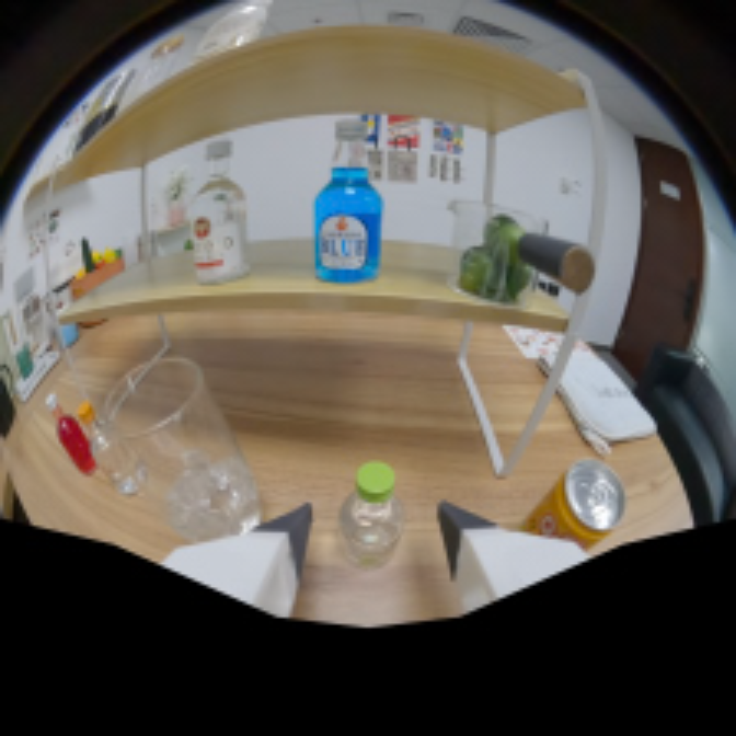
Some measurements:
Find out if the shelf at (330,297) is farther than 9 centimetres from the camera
Yes.

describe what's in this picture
A fisheye view of a wooden table with a two-tier shelf holding bottles and a clear container of green fruit, with a glass jar, small bottles and a drink can on the table around a gripper.

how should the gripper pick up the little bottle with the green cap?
Gently, around the glass body

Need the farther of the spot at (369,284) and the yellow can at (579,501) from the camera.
The spot at (369,284).

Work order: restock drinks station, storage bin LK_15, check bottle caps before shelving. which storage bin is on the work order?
LK_15

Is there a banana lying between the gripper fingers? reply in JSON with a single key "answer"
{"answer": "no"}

